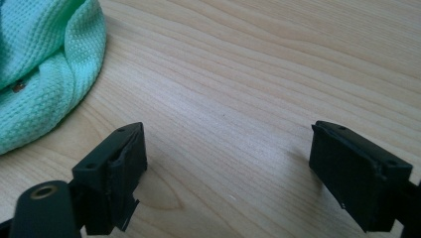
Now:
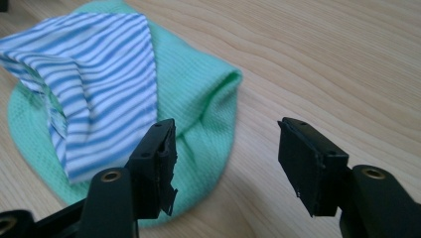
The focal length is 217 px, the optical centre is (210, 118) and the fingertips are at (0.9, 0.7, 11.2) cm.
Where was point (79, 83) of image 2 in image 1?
out of view
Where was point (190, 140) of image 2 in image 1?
[43, 70]
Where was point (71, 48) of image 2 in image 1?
out of view
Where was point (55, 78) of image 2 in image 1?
out of view
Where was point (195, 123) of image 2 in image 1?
[53, 55]
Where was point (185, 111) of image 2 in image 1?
[33, 38]
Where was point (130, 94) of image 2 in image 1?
out of view
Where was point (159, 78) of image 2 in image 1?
[4, 10]
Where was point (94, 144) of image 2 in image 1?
out of view
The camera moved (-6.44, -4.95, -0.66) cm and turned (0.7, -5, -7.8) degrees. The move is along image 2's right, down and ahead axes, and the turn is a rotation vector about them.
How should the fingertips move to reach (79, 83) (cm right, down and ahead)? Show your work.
In image 1: out of view, so can't triangulate
Estimated depth ≈ 13.8 cm
Right of the camera = (x - centre x) × depth / focal length = (79 - 210) × 13.8 / 217 = -8.3 cm
Down from the camera = (y - centre y) × depth / focal length = (83 - 118) × 13.8 / 217 = -2.2 cm
Offset = (right, down, depth) - fingertips = (-8.3, -2.2, 13.8) - (0.9, 0.7, 11.2) = (-9.2, -2.9, 2.6) cm
Between the fingers? no
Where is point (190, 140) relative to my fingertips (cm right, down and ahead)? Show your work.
In image 1: (43, 70)
Lens distortion: small
Corrected for the turn = (43, 70) rotated by (-0.7, 5, 7.8) degrees = (79, 56)
Shift in x = 79 - 190 = -111 px
Pixels from centre = 79 - 210 = -131 px
Depth = (focal length × move right - pixels from centre × move ahead) / shift = (217 × (-6.44) - (-131) × (-0.66)) / (-111) = (-1397.48 - 86.46) / (-111) = -1483.94 / (-111) = 13.4 cm
Right of the camera = (x - centre x) × depth / focal length = (190 - 210) × 13.4 / 217 = -1.2 cm
Down from the camera = (y - centre y) × depth / focal length = (140 - 118) × 13.4 / 217 = 1.4 cm
Offset = (right, down, depth) - fingertips = (-1.2, 1.4, 13.4) - (0.9, 0.7, 11.2) = (-2.1, 0.7, 2.2) cm
Between the fingers? no
